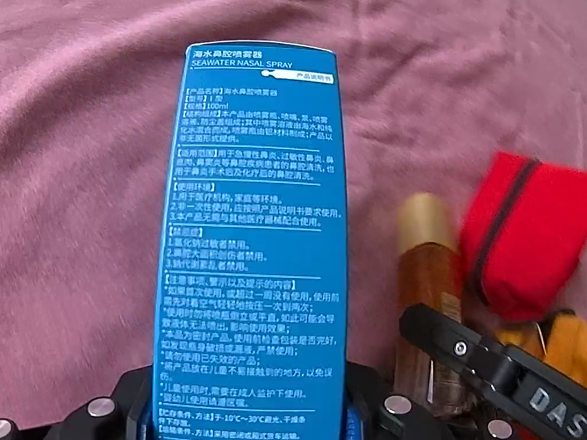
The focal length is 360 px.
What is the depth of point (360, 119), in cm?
20.3
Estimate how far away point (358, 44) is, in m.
0.208
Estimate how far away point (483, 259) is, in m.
0.185
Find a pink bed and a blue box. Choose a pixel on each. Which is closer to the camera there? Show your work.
Pink bed: at (15, 96), depth ≈ 14.8 cm
Blue box: at (254, 270), depth ≈ 8.0 cm
Comparison: 8.0 < 14.8
Closer to the camera: blue box
